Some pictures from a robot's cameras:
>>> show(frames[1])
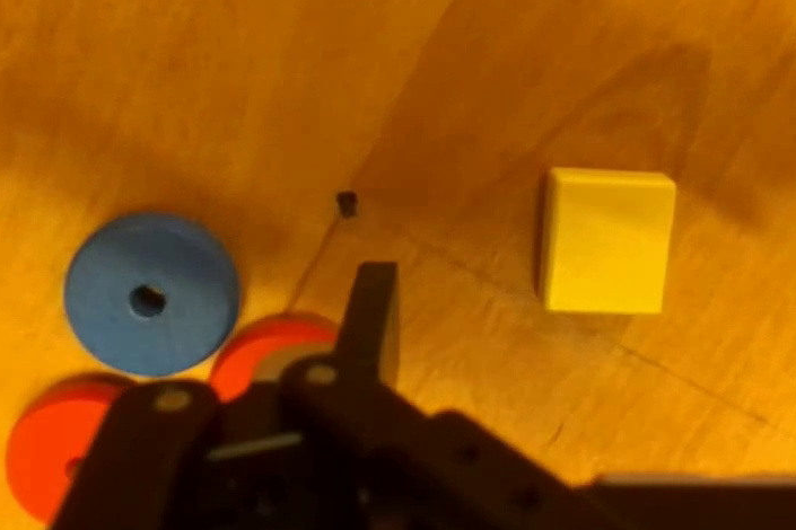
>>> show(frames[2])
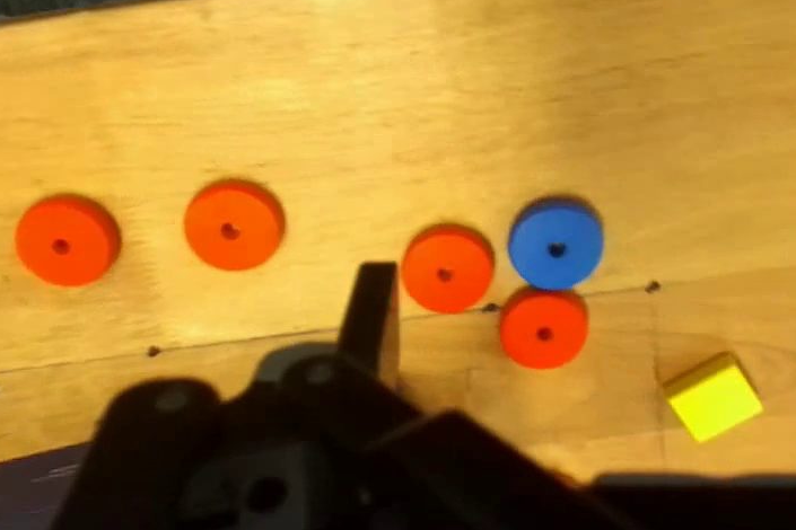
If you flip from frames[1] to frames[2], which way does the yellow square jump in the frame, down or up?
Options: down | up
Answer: down
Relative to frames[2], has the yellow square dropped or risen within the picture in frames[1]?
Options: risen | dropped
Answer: risen
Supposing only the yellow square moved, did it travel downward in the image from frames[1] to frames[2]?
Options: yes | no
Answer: yes
